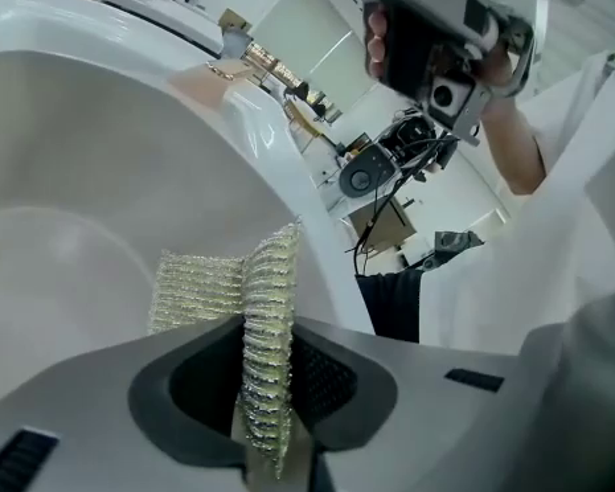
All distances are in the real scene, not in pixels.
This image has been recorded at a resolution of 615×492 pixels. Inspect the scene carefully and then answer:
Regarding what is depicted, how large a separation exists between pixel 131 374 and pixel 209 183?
4.17 inches

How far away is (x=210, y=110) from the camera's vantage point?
107 millimetres

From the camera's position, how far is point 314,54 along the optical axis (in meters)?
3.394

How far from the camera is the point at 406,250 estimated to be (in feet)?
12.809

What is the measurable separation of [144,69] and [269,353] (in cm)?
26.4

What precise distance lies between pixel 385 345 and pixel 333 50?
554.9 centimetres

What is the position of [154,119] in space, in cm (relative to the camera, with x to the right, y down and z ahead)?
(-9.2, -7.8, 8.4)

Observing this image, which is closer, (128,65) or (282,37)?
(128,65)

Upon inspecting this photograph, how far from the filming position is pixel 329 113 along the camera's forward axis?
411.7 cm

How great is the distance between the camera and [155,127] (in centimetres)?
8.6

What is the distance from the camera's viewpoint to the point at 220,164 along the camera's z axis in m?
0.106

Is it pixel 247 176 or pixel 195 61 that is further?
pixel 195 61

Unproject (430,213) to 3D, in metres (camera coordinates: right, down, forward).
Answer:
(2.492, -0.584, 3.843)

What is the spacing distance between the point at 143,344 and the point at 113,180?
0.105 meters

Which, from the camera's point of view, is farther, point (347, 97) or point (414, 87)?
point (347, 97)

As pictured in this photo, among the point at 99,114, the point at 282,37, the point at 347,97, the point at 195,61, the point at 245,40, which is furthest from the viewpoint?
the point at 347,97

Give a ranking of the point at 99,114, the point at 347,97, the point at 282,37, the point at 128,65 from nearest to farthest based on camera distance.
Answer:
the point at 99,114, the point at 128,65, the point at 282,37, the point at 347,97

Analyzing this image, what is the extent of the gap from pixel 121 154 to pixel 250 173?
8.7 centimetres

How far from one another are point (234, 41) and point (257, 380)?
4.145m

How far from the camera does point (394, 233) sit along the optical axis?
2.603m

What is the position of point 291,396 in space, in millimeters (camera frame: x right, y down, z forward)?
(-5, 82, 98)

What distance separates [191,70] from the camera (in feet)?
0.339

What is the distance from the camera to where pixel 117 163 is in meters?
0.082
